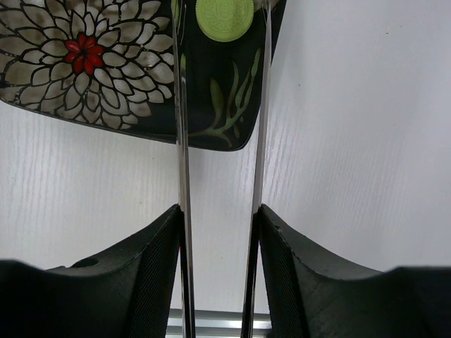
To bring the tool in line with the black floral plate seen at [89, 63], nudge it left.
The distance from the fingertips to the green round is 15 centimeters.
